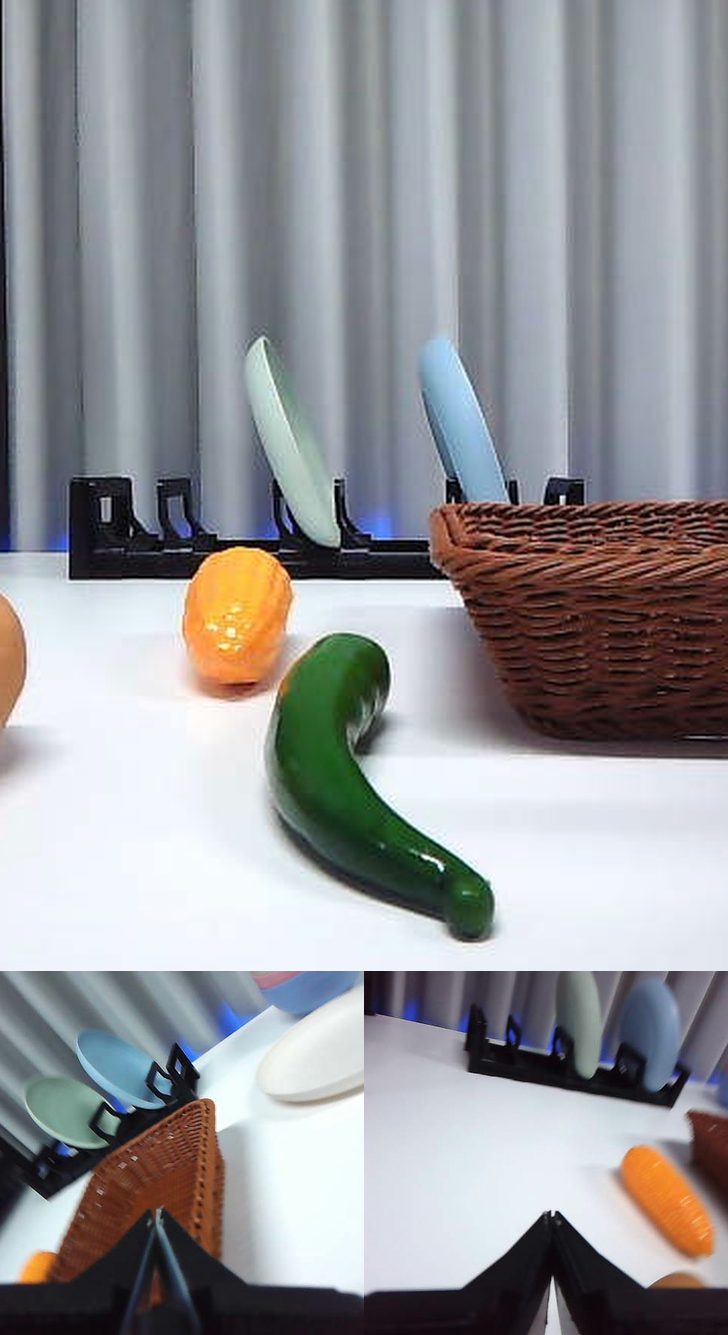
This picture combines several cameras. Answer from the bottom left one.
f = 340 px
| TCP advance needed to reach the basket near (158, 1176) | 294 mm |
| gripper advance to level with the white plate near (332, 1047) | 313 mm |
| horizontal and vertical end effector correction for the white plate near (332, 1047) | 205 mm to the right, then 41 mm up |
